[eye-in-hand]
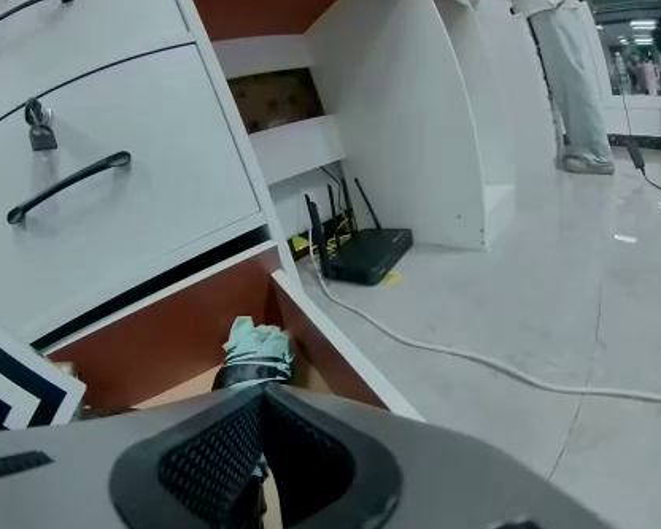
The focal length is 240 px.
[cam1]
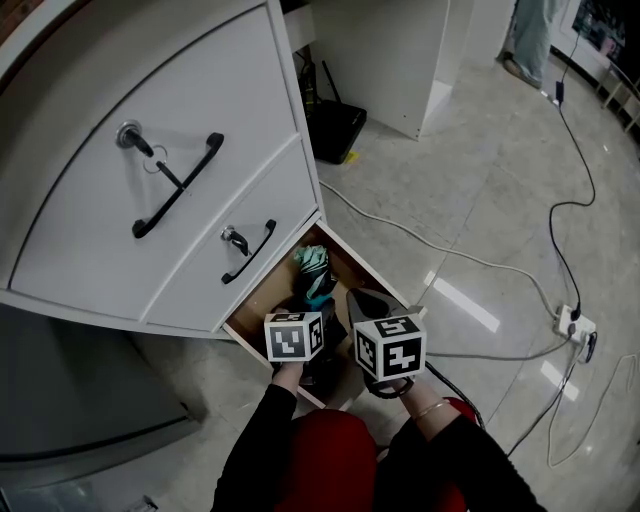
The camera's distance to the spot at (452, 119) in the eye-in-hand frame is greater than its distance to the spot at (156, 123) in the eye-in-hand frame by 13.1 inches.
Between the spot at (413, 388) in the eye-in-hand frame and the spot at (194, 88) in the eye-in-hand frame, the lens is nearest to the spot at (194, 88) in the eye-in-hand frame.
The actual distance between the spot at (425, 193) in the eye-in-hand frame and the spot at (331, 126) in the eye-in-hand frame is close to 13.8 inches.
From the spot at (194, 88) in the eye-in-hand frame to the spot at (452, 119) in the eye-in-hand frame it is 20.6 inches.
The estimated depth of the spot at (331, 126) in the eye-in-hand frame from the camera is 27.7 inches.
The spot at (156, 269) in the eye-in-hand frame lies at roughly 6.5 inches from the camera.
